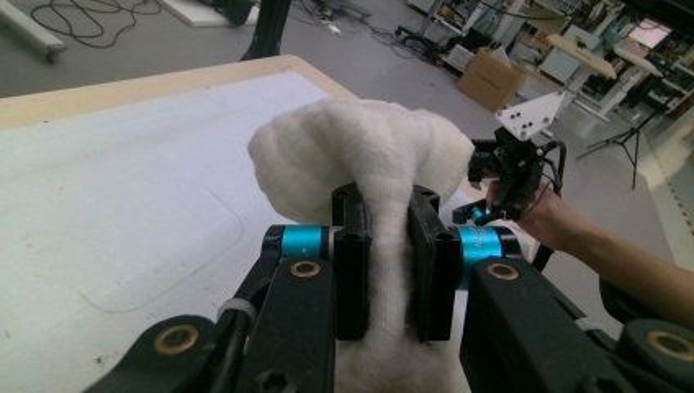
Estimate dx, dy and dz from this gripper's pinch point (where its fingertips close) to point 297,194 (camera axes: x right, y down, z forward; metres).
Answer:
(-0.029, -0.007, 0.025)

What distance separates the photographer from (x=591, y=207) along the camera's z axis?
247.9 centimetres

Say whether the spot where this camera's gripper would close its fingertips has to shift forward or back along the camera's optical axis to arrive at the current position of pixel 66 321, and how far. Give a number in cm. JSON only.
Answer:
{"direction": "forward", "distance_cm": 12.9}

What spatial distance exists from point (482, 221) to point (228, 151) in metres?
0.321

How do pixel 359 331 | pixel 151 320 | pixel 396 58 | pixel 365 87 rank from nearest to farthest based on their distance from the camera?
pixel 359 331 → pixel 151 320 → pixel 365 87 → pixel 396 58

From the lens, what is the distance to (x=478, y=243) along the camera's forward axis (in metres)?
0.081

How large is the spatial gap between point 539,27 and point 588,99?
129.2cm

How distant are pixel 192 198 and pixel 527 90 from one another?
380.7cm

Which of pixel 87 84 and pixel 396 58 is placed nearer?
pixel 87 84

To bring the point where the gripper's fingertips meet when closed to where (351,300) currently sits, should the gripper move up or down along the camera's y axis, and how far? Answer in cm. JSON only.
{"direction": "down", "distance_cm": 1.7}

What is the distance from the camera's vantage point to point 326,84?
2.280ft

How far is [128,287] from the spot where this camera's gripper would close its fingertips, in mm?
249

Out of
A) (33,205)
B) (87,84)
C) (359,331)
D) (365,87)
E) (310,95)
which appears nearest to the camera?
(359,331)

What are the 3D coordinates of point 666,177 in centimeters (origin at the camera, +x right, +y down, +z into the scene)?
(320.5, -17.3, 350.3)

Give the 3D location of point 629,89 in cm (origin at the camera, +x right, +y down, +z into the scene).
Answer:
(343.4, -128.0, 424.8)

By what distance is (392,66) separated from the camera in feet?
9.782

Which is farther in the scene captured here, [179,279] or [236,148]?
[236,148]

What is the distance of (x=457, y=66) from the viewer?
352.0cm

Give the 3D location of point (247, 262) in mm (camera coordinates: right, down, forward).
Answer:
(-91, 63, 329)

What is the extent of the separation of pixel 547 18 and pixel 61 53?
4.264 m

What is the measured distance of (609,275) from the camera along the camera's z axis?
44.0cm

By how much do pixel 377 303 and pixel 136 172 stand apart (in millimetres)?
348

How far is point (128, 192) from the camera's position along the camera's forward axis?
0.334 m

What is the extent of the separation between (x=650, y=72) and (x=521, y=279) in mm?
5371

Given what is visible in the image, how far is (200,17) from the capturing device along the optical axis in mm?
2098

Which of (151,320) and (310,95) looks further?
(310,95)

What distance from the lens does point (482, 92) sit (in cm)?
317.6
